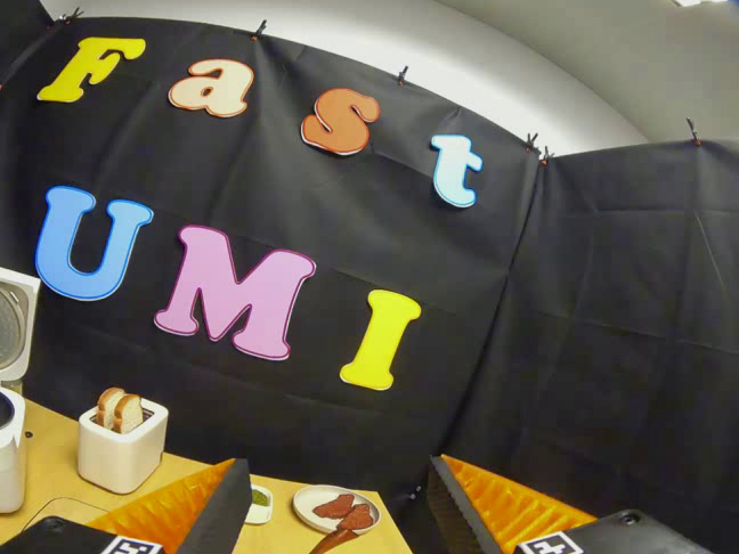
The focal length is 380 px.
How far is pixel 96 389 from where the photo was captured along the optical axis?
0.73m

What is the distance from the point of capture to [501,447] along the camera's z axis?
2.897ft

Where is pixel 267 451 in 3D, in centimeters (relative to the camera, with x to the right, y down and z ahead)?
(-27.3, 54.2, 86.7)

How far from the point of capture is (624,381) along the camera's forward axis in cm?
69.5

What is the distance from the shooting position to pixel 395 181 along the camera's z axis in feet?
3.44

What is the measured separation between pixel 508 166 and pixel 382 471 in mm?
1243

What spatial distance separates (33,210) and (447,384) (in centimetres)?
134.6

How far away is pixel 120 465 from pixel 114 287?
52.2cm

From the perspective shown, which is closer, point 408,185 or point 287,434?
point 287,434

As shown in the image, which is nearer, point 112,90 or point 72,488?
point 72,488

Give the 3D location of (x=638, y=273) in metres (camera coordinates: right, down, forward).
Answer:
(0.724, -0.026, 0.791)

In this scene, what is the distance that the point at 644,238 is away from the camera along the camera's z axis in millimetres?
806

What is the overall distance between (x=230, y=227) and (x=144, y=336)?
1.298 ft

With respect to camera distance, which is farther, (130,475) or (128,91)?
(128,91)

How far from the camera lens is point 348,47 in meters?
1.12

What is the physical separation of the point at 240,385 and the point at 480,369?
71.8 cm

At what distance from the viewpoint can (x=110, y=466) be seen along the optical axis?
0.45 meters

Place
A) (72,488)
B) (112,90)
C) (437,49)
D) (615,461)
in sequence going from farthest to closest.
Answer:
1. (437,49)
2. (112,90)
3. (615,461)
4. (72,488)

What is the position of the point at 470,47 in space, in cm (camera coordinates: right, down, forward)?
(51.5, -127.1, 140.2)

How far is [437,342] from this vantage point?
1.06 metres

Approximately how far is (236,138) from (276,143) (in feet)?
0.37

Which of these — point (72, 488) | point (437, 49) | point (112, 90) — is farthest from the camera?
point (437, 49)

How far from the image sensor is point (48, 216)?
67.8cm
